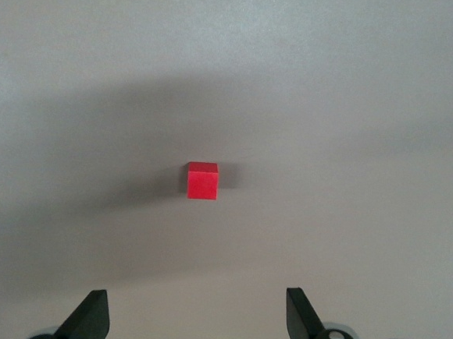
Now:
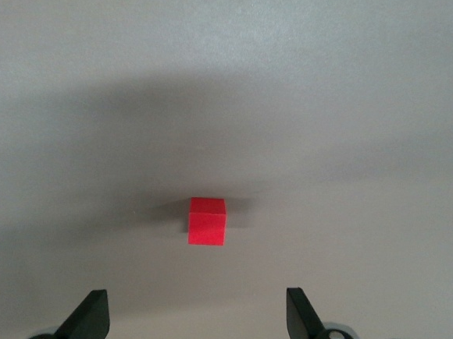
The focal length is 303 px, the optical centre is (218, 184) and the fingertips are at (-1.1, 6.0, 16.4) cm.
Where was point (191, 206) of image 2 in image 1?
[188, 168]
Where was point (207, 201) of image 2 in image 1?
[201, 164]
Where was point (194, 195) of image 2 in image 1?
[190, 160]
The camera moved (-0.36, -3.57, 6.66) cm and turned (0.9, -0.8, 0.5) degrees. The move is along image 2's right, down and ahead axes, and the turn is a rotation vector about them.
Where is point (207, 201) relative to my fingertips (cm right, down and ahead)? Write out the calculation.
Same point in image 1: (201, 164)
Lens distortion: small
Without the rotation = (201, 164) rotated by (-0.9, 0.8, -0.5) degrees = (205, 169)
Shift in y = 169 - 201 = -32 px
Pixels from centre = 169 - 184 = -15 px
Depth = (focal length * move down - pixels from centre * move ahead) / shift = (303 * (-3.57) - (-15) * 6.66) / (-32) = (-1081.71 - (-99.9)) / (-32) = -981.81 / (-32) = 30.7 cm
Right of the camera = (x - centre x) * depth / focal length = (207 - 218) * 30.7 / 303 = -1.1 cm
Down from the camera = (y - centre y) * depth / focal length = (201 - 184) * 30.7 / 303 = 1.7 cm
From the fingertips = (right, down, depth) - fingertips = (-1.1, 1.7, 30.7) - (-1.1, 6.0, 16.4) = (0.0, -4.3, 14.3) cm
Between the fingers? no
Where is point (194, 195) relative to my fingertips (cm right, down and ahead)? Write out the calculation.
Same point in image 1: (190, 160)
Lens distortion: small
Without the rotation = (190, 160) rotated by (-0.9, 0.8, -0.5) degrees = (194, 165)
Shift in y = 165 - 195 = -30 px
Pixels from centre = 165 - 184 = -19 px
Depth = (focal length * move down - pixels from centre * move ahead) / shift = (303 * (-3.57) - (-19) * 6.66) / (-30) = (-1081.71 - (-126.54)) / (-30) = -955.17 / (-30) = 31.8 cm
Right of the camera = (x - centre x) * depth / focal length = (194 - 218) * 31.8 / 303 = -2.5 cm
Down from the camera = (y - centre y) * depth / focal length = (195 - 184) * 31.8 / 303 = 1.2 cm
From the fingertips = (right, down, depth) - fingertips = (-2.5, 1.2, 31.8) - (-1.1, 6.0, 16.4) = (-1.4, -4.8, 15.4) cm
Between the fingers? no
